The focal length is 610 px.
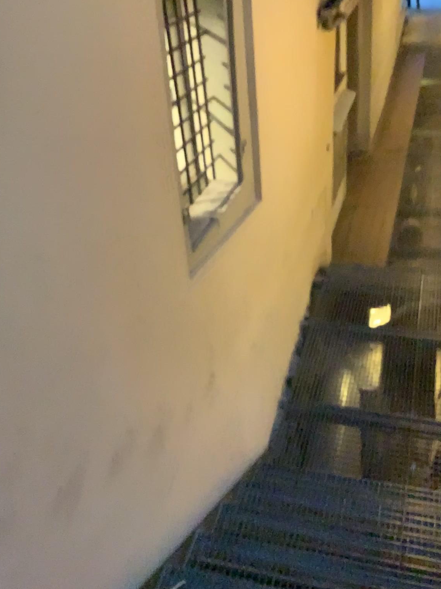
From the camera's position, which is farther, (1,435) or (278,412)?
(278,412)

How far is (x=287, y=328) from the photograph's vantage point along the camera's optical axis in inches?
183

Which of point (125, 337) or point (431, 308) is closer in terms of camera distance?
point (125, 337)

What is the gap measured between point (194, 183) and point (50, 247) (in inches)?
67.9

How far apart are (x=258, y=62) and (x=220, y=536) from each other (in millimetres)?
2557

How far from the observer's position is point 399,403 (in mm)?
4102

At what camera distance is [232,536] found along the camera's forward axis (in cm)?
273

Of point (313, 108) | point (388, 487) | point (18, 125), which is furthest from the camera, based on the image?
point (313, 108)

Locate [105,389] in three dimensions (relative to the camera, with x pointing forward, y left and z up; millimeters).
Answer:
(2051, 382, -313)

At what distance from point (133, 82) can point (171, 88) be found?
1.11m

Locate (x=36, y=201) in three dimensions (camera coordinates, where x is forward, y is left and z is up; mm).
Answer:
(1559, 471, 238)

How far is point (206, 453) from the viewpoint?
3.15 m

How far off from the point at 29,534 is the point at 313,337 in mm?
3375

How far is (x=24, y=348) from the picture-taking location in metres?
1.59

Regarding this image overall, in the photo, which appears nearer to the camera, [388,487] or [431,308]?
[388,487]

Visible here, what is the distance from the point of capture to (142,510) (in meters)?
2.45

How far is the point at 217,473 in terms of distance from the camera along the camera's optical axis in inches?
130

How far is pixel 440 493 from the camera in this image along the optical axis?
339cm

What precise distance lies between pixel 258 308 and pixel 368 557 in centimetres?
173

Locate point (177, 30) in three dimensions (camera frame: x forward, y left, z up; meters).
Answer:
(2.97, 0.21, 1.30)

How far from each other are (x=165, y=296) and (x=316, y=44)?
2.85 metres

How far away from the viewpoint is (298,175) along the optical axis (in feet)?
14.8

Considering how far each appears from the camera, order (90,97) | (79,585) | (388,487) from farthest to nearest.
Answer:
(388,487), (79,585), (90,97)
